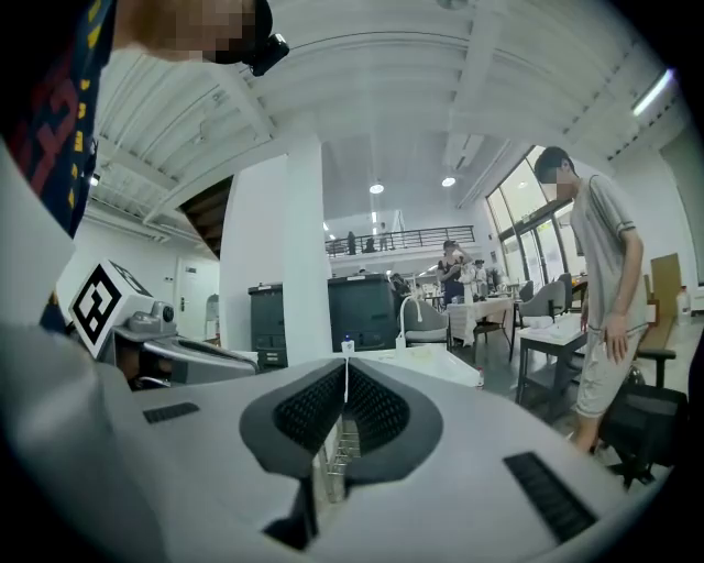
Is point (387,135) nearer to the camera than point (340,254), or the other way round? Point (387,135).
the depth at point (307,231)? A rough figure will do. 99 centimetres.
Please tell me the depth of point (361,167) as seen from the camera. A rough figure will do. 493 centimetres.
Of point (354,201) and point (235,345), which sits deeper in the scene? Point (354,201).
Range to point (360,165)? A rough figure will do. 485 centimetres.
